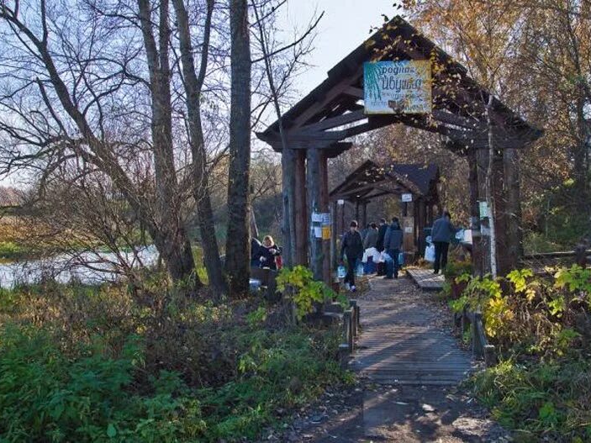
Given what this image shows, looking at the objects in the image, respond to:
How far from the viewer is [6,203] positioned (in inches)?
396

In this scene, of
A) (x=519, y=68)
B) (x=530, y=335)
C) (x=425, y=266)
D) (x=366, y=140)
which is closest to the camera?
(x=530, y=335)

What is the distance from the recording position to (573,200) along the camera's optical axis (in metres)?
8.10

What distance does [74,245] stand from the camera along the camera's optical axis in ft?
23.6

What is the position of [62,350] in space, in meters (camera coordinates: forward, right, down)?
(6.16, -2.42, 1.35)

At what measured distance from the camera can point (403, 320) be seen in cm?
987

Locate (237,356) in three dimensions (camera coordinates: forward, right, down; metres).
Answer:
(6.46, -0.64, 1.49)

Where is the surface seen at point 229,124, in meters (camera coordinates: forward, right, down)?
(12.69, -1.43, -2.09)

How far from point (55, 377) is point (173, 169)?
388 centimetres

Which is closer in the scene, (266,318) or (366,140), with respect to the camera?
(266,318)

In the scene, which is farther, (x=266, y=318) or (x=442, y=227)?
(x=442, y=227)

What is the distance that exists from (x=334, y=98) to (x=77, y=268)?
15.3 feet

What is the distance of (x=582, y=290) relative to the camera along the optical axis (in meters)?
7.01

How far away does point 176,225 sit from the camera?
7880 mm

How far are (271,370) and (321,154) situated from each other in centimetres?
431

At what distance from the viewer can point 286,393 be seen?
5.74 meters

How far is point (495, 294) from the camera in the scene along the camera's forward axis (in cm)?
722

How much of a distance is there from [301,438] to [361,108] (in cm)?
620

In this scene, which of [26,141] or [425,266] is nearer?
[26,141]

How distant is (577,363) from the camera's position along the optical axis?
19.4 feet

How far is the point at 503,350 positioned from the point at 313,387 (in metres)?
2.47

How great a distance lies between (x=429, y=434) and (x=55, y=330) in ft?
13.4

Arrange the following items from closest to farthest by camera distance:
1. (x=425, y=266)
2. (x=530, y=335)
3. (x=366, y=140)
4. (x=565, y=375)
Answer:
(x=565, y=375)
(x=530, y=335)
(x=425, y=266)
(x=366, y=140)
